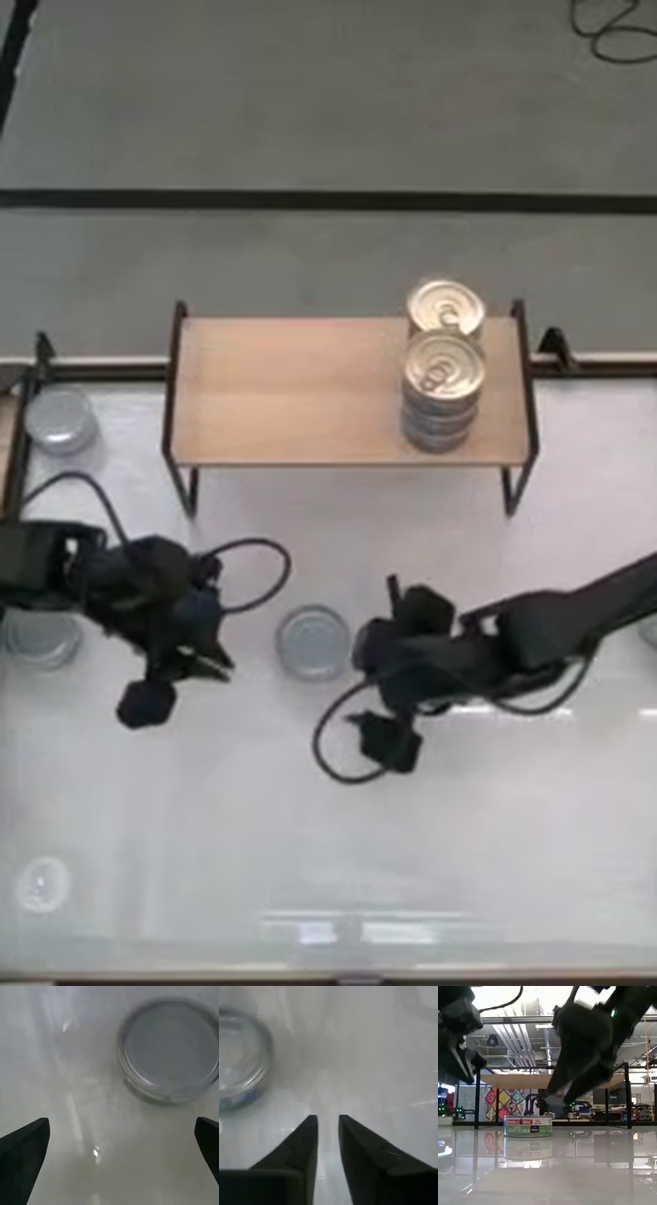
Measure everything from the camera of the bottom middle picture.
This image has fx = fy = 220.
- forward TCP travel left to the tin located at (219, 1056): 7.8 centimeters.
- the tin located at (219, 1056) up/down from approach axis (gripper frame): 1.7 centimeters up.
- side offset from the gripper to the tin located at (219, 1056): 8.3 centimeters left.
